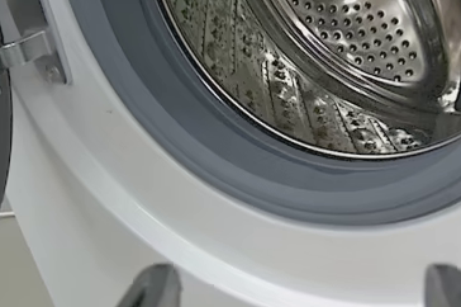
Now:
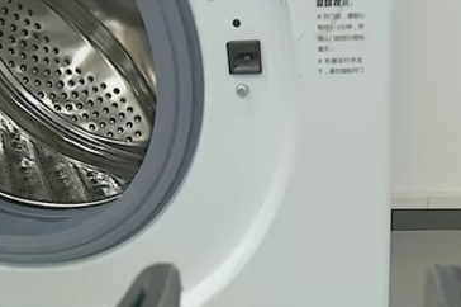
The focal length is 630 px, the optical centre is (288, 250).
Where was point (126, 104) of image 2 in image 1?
[401, 37]
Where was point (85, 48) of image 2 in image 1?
out of view
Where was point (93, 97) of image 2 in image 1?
[366, 26]
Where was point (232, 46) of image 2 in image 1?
out of view
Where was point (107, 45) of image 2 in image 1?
out of view
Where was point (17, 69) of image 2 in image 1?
out of view
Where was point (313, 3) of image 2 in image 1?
out of view
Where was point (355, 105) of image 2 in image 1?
out of view
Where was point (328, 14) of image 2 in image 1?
out of view
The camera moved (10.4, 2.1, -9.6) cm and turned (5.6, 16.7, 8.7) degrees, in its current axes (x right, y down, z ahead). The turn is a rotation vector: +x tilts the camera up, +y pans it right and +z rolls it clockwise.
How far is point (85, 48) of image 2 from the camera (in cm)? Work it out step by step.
Same point in image 1: out of view, so can't triangulate
Depth ≈ 82.7 cm
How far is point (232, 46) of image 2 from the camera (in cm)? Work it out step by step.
Same point in image 1: out of view, so can't triangulate
Depth ≈ 41.9 cm
